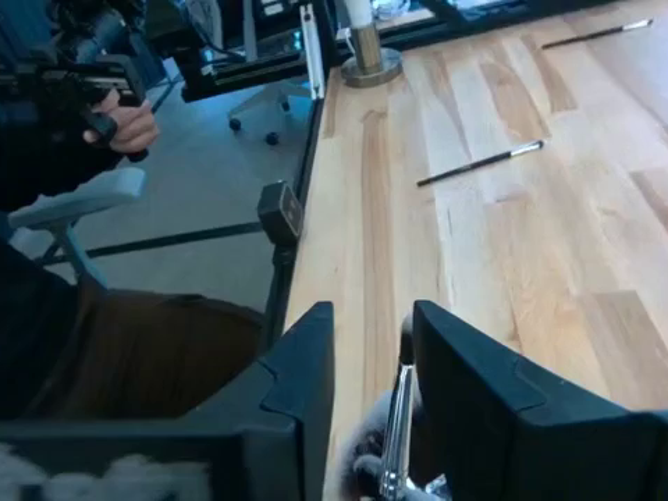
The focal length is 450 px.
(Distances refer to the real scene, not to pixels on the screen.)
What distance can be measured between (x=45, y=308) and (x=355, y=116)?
49.2 centimetres

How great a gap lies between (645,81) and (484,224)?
291mm

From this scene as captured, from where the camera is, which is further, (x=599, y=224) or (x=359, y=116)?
(x=359, y=116)

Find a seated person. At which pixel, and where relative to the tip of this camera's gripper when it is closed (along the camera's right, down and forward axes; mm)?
[21, 153], offset (-412, -142, 470)

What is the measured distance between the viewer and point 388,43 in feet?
2.451

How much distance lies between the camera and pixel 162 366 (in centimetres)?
61.4

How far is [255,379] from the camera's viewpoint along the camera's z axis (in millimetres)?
68

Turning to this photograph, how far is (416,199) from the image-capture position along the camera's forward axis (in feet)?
1.536

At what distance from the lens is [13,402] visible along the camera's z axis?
52.9cm

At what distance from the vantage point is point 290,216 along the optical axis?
44.9 cm

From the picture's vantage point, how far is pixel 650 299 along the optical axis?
31.9 centimetres

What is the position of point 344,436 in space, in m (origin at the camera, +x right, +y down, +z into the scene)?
(0.007, 0.126, 0.309)

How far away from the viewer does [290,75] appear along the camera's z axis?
2.566 feet

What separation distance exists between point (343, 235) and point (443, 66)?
1.223 ft

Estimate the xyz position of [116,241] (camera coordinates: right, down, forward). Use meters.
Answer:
(-1.017, -0.043, 2.122)

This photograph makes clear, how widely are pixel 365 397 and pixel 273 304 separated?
13.2cm

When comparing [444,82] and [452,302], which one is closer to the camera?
[452,302]

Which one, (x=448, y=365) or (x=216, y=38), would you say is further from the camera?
(x=216, y=38)
